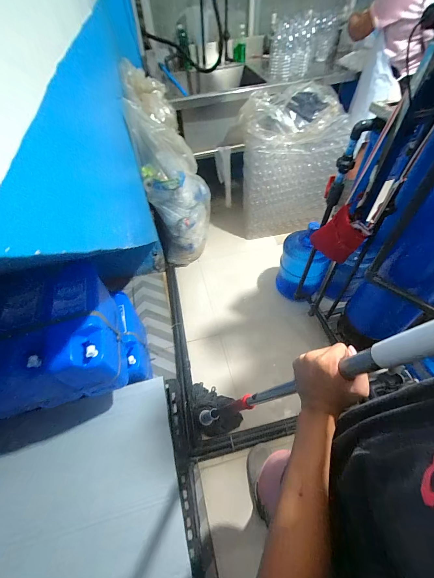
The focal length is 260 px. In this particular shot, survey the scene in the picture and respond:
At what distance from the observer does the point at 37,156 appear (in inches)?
47.65

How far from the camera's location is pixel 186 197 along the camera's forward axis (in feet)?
4.74

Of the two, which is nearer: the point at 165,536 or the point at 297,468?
the point at 297,468

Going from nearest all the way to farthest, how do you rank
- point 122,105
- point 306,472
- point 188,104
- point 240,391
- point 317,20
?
point 306,472 < point 122,105 < point 240,391 < point 188,104 < point 317,20

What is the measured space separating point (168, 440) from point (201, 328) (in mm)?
603

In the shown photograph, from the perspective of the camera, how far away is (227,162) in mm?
1750

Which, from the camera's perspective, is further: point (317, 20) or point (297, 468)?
point (317, 20)

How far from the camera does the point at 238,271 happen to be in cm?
191.5

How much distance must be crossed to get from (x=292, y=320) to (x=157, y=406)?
0.86m

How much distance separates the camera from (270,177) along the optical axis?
161.5 centimetres

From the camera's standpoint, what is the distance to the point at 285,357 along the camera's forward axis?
1.36 m

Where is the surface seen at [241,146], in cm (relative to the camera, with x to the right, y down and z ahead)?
(15.5, -91.6, 167.0)

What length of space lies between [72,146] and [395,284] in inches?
58.50

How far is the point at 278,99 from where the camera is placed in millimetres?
1491

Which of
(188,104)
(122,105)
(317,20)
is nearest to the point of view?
(122,105)

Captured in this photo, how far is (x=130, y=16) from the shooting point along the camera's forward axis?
141.0cm

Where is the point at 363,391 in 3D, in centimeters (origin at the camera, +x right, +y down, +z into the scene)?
(18.1, 12.7, 32.3)

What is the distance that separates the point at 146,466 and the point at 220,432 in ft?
1.10

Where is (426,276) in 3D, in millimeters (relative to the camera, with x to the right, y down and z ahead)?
(710, -41, 886)

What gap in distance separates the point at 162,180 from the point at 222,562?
1543mm

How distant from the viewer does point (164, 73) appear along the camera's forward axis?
1611mm

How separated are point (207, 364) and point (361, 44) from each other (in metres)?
1.95

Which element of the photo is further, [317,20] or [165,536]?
[317,20]
